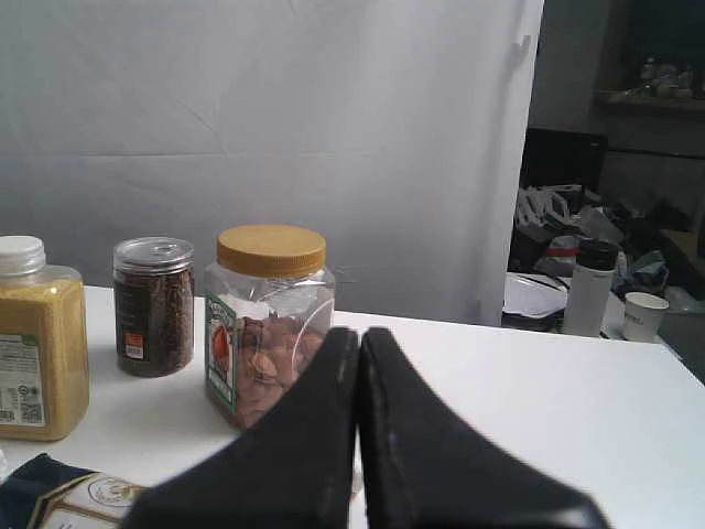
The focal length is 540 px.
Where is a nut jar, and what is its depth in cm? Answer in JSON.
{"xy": [270, 285], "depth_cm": 44.5}
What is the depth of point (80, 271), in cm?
100.0
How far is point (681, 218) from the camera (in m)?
3.48
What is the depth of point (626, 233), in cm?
329.8
